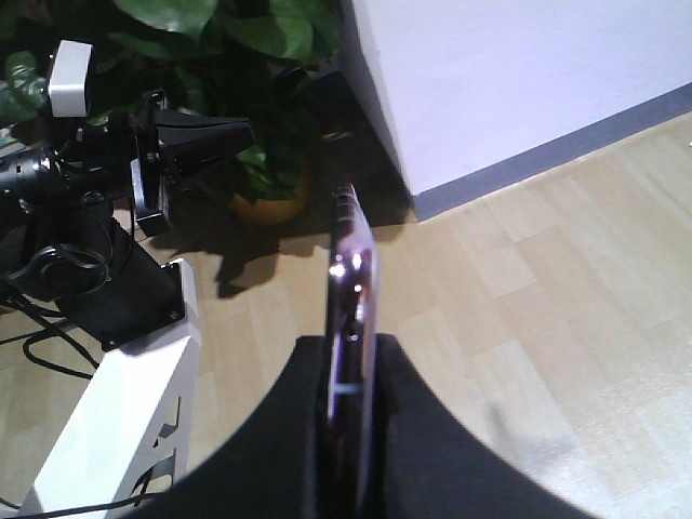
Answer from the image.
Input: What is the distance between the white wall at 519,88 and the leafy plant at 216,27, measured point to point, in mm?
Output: 723 mm
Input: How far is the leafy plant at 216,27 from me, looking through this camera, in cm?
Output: 99.3 cm
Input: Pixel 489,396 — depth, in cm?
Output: 118.0 cm
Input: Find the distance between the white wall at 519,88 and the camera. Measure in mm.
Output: 1298 mm
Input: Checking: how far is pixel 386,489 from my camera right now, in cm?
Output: 6.9 cm
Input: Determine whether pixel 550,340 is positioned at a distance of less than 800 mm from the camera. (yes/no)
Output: No
